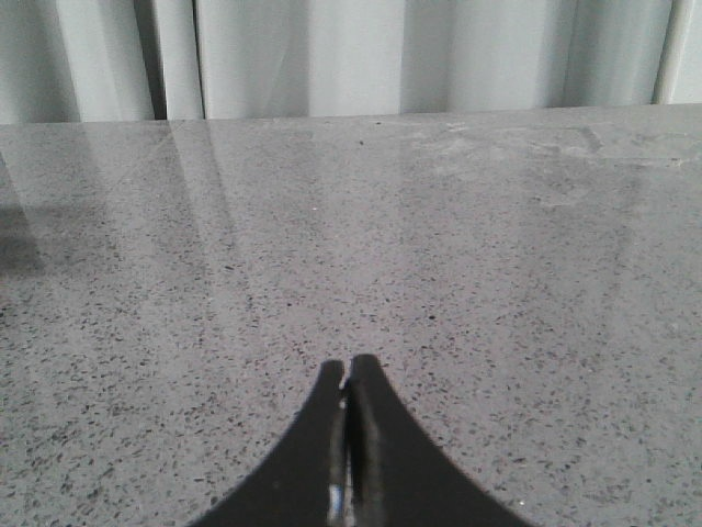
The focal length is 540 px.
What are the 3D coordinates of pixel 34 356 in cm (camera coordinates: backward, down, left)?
(-25.3, 4.9, 14.5)

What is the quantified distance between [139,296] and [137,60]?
0.422 meters

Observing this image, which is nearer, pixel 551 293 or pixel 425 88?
pixel 551 293

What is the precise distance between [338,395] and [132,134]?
56.6 centimetres

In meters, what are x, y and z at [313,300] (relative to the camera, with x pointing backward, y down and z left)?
(-0.288, 0.026, 0.018)

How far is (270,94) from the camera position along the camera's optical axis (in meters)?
0.637

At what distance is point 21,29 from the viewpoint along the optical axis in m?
0.617

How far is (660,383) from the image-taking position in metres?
0.224

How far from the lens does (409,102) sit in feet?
2.110

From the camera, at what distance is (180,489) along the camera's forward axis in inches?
7.35

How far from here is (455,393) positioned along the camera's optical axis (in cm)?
22.3

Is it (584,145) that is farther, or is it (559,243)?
(584,145)

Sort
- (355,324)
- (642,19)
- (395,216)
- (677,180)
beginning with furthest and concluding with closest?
(642,19)
(677,180)
(395,216)
(355,324)

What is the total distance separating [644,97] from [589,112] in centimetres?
8.2

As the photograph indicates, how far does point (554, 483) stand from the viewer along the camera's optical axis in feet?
0.604

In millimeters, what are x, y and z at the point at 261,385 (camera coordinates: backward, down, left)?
(-231, 58, 37)

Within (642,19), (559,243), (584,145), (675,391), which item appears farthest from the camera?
(642,19)

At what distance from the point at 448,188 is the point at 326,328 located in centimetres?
20.4

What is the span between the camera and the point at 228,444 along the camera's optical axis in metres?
0.203

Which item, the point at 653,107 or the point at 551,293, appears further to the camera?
the point at 653,107

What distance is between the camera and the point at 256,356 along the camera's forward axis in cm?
24.8

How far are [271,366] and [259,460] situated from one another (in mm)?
52

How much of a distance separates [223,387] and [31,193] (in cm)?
30.9
